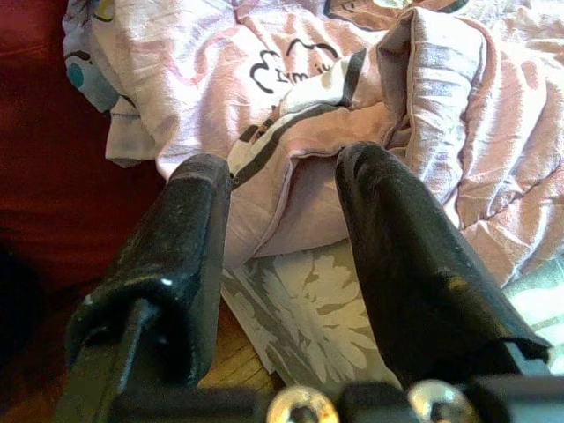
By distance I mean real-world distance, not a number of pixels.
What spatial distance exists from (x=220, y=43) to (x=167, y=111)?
0.304 feet

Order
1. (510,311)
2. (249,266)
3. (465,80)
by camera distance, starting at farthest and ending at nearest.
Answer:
(249,266)
(465,80)
(510,311)

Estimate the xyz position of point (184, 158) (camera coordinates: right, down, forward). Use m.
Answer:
(-0.079, -0.043, 0.297)

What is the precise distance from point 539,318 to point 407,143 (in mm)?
132

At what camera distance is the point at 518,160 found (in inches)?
8.95

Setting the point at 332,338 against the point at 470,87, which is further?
the point at 332,338

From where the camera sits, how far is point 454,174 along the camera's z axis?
215mm

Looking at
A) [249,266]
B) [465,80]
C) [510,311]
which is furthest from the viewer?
[249,266]

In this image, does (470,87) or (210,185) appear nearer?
(210,185)

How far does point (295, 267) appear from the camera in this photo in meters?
0.278

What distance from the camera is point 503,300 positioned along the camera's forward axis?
67mm

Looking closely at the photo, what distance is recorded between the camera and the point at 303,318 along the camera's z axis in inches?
10.81

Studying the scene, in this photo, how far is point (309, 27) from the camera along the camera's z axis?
385mm

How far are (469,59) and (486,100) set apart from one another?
2.9 cm

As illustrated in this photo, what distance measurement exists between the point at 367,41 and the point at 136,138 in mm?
265

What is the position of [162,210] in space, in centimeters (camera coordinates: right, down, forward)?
(-2.1, 0.0, 6.5)

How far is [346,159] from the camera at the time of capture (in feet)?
0.312

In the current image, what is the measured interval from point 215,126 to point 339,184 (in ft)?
0.707

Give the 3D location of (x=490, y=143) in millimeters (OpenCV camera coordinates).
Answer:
(137, -43, 225)

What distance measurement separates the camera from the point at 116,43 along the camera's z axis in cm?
32.4

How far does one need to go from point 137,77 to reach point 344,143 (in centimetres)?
19.4

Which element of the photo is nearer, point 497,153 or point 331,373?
point 497,153

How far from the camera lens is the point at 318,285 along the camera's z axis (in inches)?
10.53
